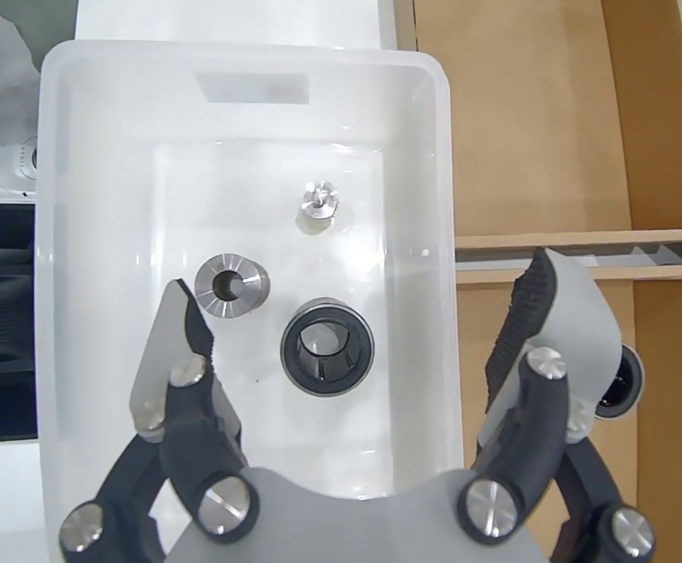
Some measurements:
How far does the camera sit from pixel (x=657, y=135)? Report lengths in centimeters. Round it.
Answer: about 25 cm
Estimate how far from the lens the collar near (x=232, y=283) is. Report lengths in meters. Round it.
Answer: about 0.22 m
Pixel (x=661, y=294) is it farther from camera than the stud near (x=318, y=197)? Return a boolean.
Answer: true
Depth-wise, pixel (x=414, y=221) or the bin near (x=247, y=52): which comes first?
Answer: the bin near (x=247, y=52)
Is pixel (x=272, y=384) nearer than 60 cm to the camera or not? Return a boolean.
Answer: true
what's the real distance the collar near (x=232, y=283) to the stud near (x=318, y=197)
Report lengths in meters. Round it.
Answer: about 0.07 m
